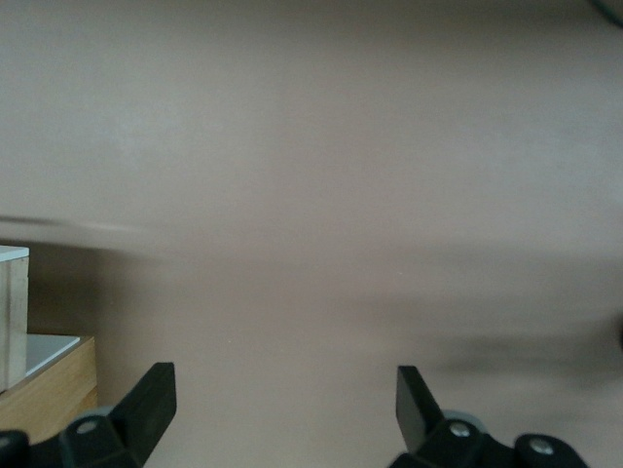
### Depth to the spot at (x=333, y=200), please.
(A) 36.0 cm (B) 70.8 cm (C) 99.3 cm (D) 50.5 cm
D

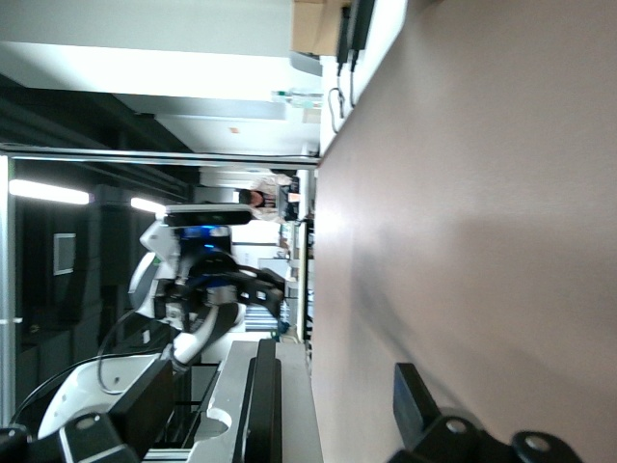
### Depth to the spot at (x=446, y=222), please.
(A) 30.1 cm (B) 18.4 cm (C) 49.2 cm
A

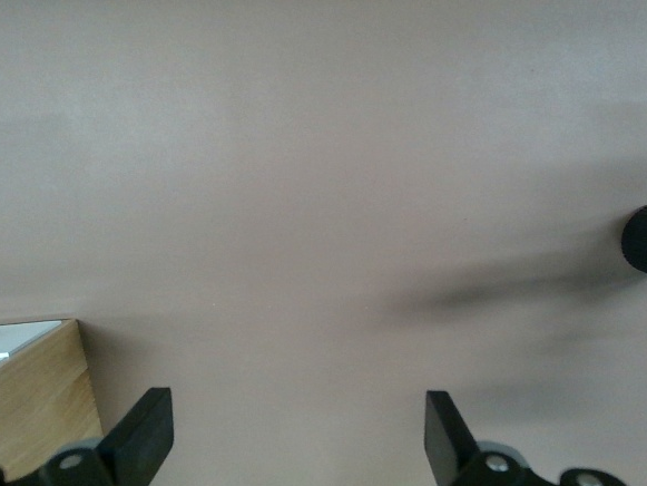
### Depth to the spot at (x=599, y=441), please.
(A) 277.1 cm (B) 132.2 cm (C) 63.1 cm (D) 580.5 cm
C

